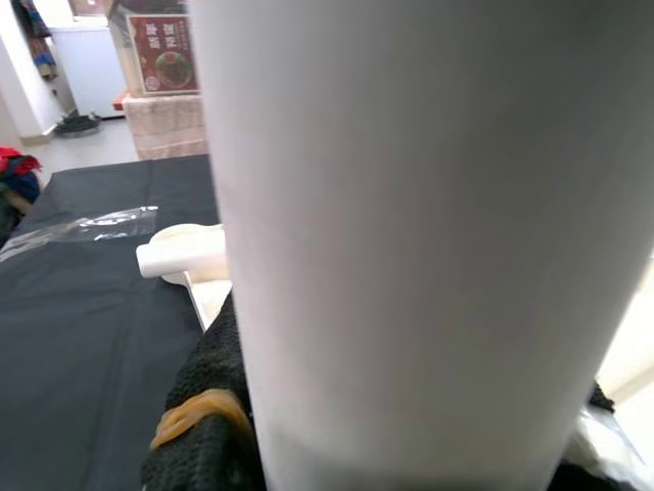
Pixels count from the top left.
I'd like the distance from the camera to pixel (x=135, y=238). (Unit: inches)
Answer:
16.3 in
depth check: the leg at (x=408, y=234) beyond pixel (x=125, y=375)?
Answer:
no
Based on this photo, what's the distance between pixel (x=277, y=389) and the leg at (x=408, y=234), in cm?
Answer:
3.4 cm
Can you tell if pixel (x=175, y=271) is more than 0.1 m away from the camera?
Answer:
yes
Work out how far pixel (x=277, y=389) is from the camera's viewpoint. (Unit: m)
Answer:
0.067 m
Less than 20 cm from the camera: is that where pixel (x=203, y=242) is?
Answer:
no
